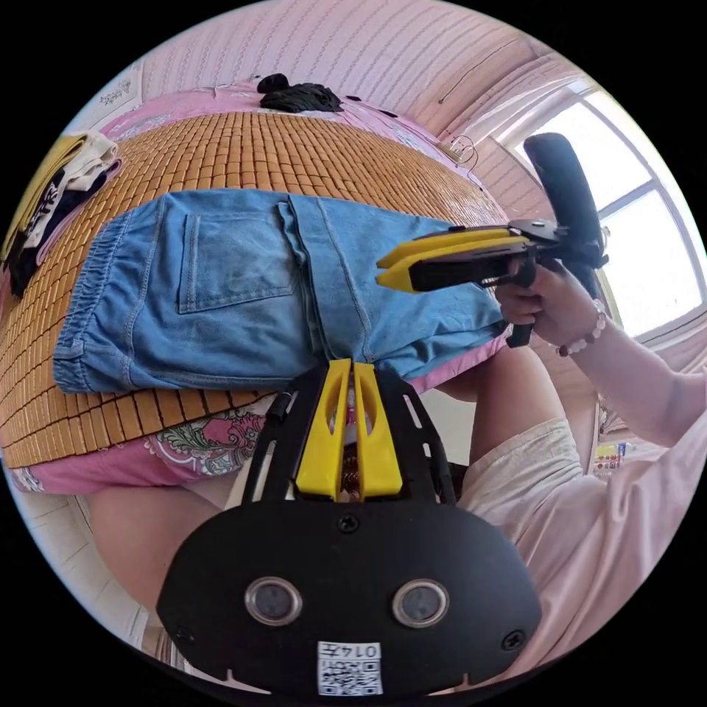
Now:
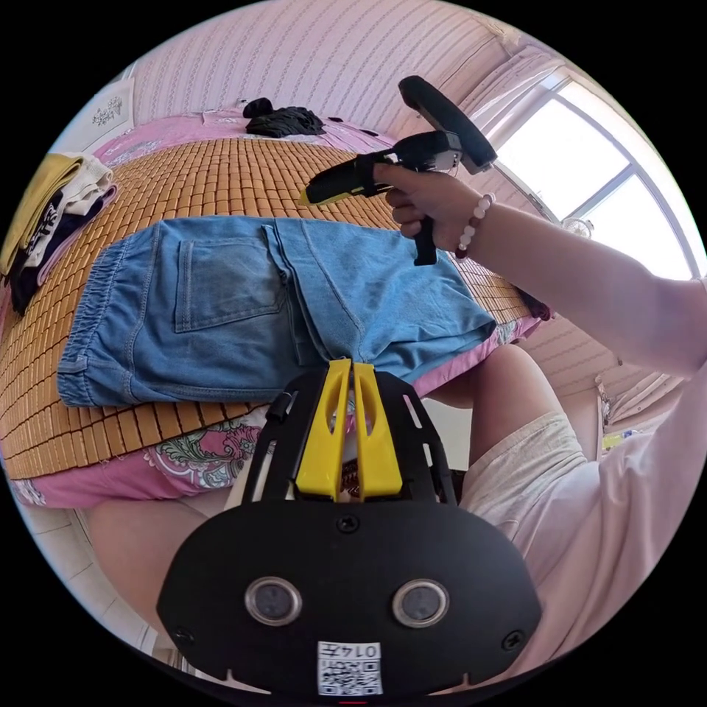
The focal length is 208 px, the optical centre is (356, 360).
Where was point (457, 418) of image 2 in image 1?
[460, 411]
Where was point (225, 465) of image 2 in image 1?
[229, 452]
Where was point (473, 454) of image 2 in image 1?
[475, 450]
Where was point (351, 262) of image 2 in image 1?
[368, 244]
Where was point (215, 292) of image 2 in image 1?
[223, 269]
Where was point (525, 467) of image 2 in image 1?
[526, 470]
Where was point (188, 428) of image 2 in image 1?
[191, 415]
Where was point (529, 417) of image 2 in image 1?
[534, 421]
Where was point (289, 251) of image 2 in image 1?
[304, 228]
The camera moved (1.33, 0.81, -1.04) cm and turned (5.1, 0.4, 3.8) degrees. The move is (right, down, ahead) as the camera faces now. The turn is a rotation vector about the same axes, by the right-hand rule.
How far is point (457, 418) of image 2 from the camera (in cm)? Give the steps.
In image 1: (460, 411)
Lens distortion: too large to triangulate
Depth ≈ 102.1 cm
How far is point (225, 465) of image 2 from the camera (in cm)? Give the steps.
In image 1: (229, 452)
Lens distortion: too large to triangulate
Depth ≈ 17.3 cm
